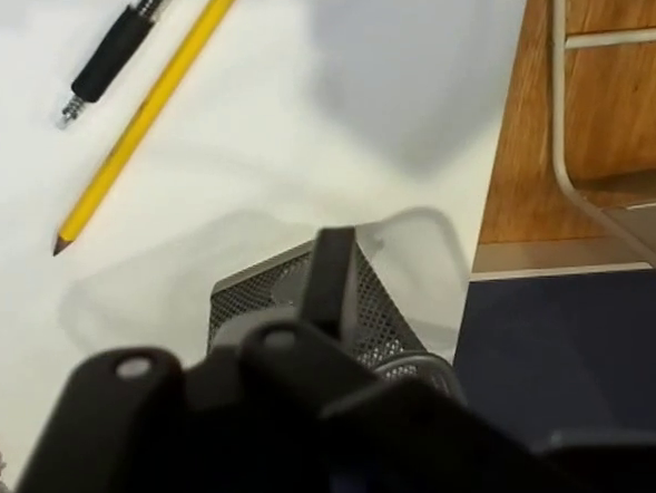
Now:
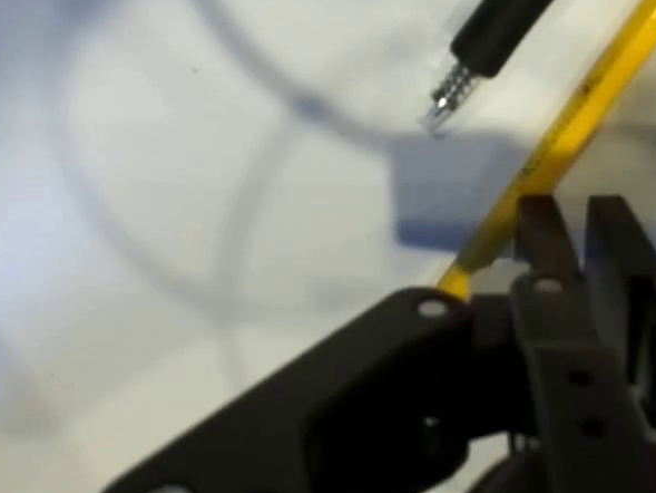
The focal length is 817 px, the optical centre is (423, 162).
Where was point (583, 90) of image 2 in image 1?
[148, 109]
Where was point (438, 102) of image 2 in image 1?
[65, 114]
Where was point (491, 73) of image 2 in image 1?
[94, 100]
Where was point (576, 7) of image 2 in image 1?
[140, 66]
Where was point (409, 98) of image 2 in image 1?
[50, 113]
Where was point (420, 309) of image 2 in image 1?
on the gripper
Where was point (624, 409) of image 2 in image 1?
on the gripper
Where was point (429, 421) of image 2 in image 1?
on the gripper
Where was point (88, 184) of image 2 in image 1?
out of view
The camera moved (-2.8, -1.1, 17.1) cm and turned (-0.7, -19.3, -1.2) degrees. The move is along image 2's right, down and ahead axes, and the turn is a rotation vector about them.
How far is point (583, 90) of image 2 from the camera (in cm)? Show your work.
Match in image 1: (148, 109)
Lens distortion: small
Corrected for the turn = (148, 109) rotated by (0.7, 19.3, 1.2) degrees = (434, 99)
Shift in x = 434 - 583 = -149 px
Pixels from centre = 434 - 423 = 11 px
Depth = (focal length * move right - pixels from centre * move ahead) / shift = (817 * (-2.8) - 11 * 17.1) / (-149) = (-2287.6 - 188.1) / (-149) = -2475.7 / (-149) = 16.6 cm
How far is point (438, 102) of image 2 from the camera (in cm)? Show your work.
Match in image 1: (65, 114)
Lens distortion: small
Corrected for the turn = (65, 114) rotated by (0.7, 19.3, 1.2) degrees = (362, 104)
Shift in x = 362 - 438 = -76 px
Pixels from centre = 362 - 423 = -61 px
Depth = (focal length * move right - pixels from centre * move ahead) / shift = (817 * (-2.8) - (-61) * 17.1) / (-76) = (-2287.6 - (-1043.1)) / (-76) = -1244.5 / (-76) = 16.4 cm
